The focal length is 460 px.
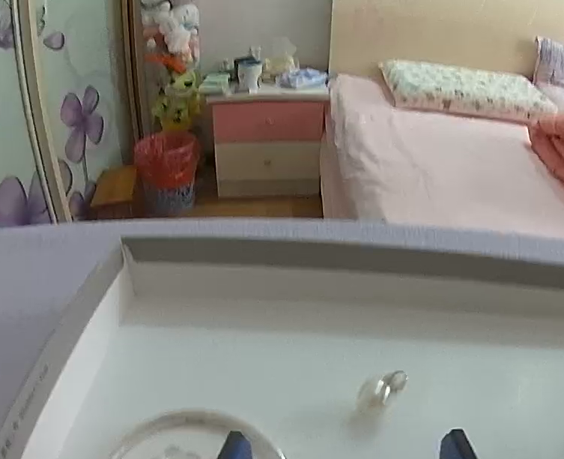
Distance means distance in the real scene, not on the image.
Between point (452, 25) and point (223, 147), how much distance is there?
1116mm

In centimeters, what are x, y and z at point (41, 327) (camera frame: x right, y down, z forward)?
(-13.0, 4.5, 21.9)

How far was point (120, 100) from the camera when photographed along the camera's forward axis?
1.895m

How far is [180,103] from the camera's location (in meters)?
1.872

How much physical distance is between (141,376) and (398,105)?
5.143ft

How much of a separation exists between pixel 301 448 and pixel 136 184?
164.0 cm

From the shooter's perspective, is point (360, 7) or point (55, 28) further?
point (360, 7)

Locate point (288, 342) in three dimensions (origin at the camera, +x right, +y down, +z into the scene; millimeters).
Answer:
(3, 49, 199)

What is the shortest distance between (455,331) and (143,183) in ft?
5.523

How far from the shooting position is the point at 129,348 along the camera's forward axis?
19.9cm

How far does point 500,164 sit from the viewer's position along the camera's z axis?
1.206 meters

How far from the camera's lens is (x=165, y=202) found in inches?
70.26

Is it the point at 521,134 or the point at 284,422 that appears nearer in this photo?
the point at 284,422

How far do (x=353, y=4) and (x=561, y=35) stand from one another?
0.974 meters

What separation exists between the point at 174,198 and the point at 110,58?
673 millimetres

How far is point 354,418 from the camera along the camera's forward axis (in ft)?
0.533

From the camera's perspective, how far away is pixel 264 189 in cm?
191.8

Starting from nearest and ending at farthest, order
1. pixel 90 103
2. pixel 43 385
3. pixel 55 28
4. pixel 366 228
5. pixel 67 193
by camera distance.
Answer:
1. pixel 43 385
2. pixel 366 228
3. pixel 55 28
4. pixel 67 193
5. pixel 90 103

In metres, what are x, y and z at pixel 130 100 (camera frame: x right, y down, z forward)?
(-0.701, -0.615, 2.005)

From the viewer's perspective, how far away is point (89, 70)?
1.561 m

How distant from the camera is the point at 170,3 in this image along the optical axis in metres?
1.691

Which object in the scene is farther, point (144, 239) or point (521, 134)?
point (521, 134)

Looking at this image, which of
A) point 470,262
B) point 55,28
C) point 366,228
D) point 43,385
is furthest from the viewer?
point 55,28
